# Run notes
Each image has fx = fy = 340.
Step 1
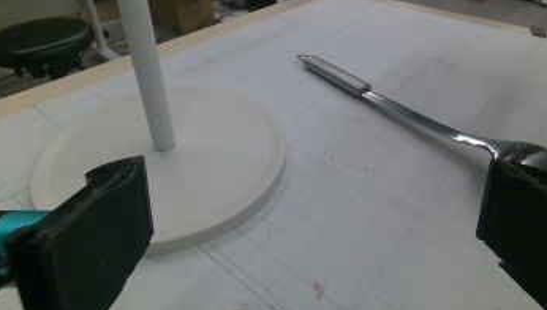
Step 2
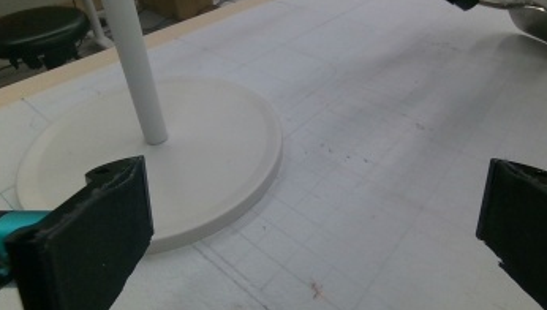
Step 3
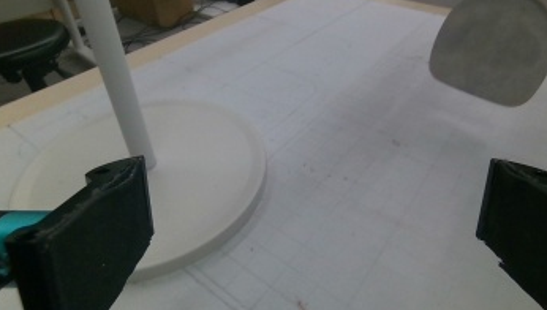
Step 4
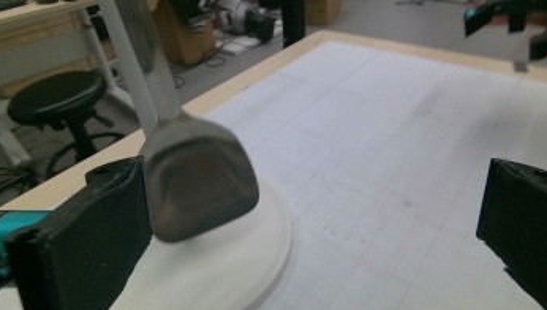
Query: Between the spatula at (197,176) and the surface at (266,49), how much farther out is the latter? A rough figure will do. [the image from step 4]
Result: 209 cm
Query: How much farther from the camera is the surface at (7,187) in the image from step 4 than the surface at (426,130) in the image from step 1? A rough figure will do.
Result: 111 cm
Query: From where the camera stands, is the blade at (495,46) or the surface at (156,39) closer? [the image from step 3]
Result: the blade at (495,46)
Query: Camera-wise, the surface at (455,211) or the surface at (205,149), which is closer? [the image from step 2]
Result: the surface at (455,211)
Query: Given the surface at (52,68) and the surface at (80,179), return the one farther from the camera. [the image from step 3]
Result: the surface at (52,68)
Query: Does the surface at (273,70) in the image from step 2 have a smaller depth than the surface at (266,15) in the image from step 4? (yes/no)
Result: yes
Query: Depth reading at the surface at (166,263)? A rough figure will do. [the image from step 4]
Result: 33 cm
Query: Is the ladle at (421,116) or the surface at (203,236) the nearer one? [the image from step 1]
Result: the surface at (203,236)
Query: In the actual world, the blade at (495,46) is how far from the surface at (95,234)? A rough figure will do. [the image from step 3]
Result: 32 cm
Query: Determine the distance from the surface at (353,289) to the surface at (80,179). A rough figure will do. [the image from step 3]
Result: 23 cm
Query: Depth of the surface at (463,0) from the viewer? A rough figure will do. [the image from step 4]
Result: 285 cm
